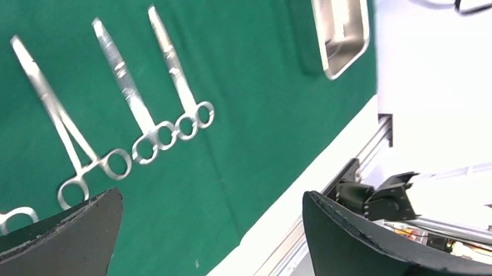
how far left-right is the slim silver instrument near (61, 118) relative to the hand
left 12.7 centimeters

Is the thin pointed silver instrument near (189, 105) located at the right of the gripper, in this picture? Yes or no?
no

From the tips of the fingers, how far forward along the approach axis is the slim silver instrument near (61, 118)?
10.6 centimeters

